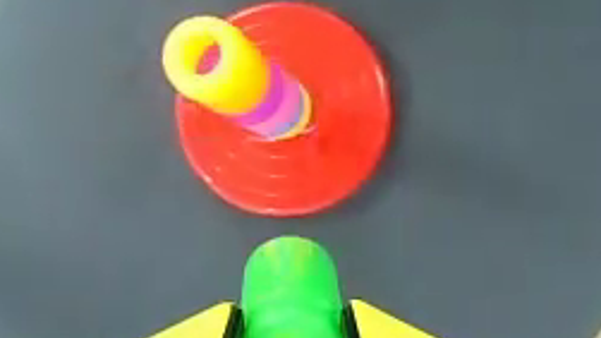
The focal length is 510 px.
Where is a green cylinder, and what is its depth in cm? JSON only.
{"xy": [293, 298], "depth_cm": 11.5}
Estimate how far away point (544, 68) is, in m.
0.399
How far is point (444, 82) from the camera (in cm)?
40.6
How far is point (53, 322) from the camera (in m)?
0.434
